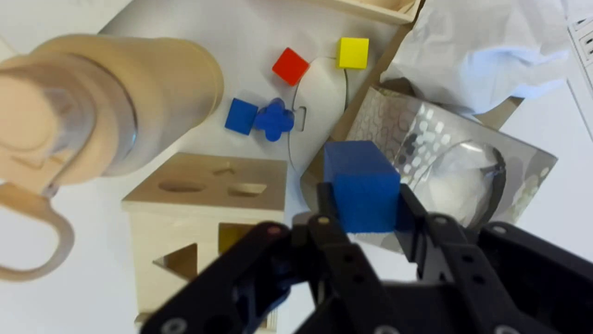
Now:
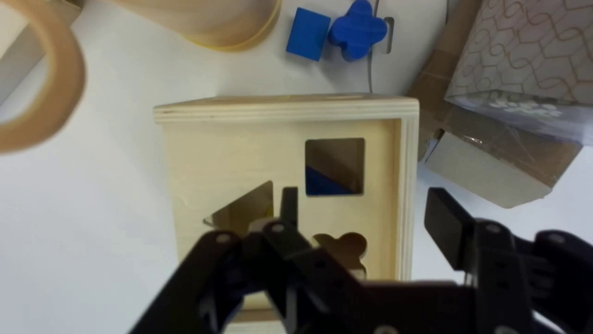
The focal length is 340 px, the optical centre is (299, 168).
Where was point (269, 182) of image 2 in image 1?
[195, 243]
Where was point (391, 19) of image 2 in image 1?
[304, 108]
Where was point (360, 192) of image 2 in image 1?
hidden
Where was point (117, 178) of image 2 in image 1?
[101, 204]
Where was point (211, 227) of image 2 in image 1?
[155, 264]
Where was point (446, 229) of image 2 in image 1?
on the gripper
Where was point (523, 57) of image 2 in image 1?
hidden
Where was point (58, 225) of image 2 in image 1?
[57, 234]
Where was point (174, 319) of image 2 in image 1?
on the gripper
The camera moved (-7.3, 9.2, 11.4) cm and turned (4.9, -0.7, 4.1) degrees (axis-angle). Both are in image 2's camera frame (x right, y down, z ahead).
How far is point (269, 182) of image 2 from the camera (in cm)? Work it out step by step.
Same point in image 1: (195, 243)
Lens distortion: small
Without the rotation = (195, 243) rotated by (-4.9, 0.7, -4.1) degrees = (204, 281)
Disparity in y = 281 - 182 = 99 px
Pixels from centre = 281 - 168 = 113 px
Depth = (focal length × move down - pixels from centre × move ahead) / disparity = (340 × 9.2 - 113 × 11.4) / 99 = (3128 - 1288.2) / 99 = 1839.8 / 99 = 18.6 cm
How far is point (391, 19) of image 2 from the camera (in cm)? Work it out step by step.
Same point in image 1: (304, 108)
Lens distortion: small
Without the rotation = (304, 108) rotated by (-4.9, 0.7, -4.1) degrees = (305, 137)
Disparity in y = 137 - 19 = 118 px
Pixels from centre = 137 - 168 = -31 px
Depth = (focal length × move down - pixels from centre × move ahead) / disparity = (340 × 9.2 - (-31) × 11.4) / 118 = (3128 - (-353.4)) / 118 = 3481.4 / 118 = 29.5 cm
